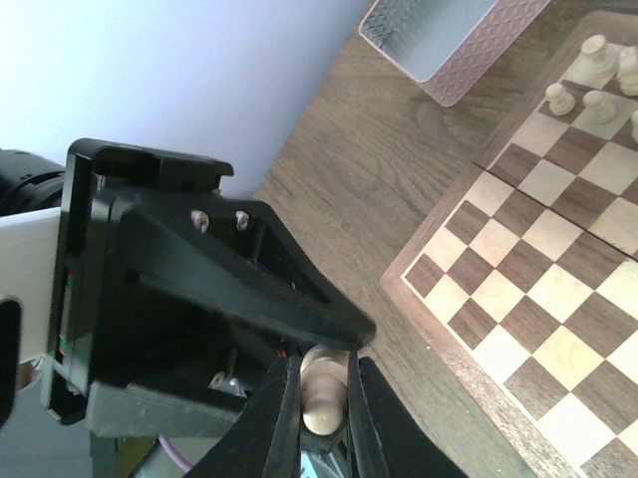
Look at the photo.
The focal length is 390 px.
the point at x=271, y=406 depth (from camera) (cm): 6.8
distance camera to the point at x=352, y=260 (cm): 45.6
camera-to-point at x=122, y=45 distance (cm): 52.9
the point at x=327, y=26 camera range (cm): 63.6
measured depth of the point at x=403, y=438 (cm): 5.8
the point at x=355, y=129 distance to camera (cm): 51.7
estimated 3D distance, the point at x=271, y=406 to the point at x=403, y=438 (cm): 2.3
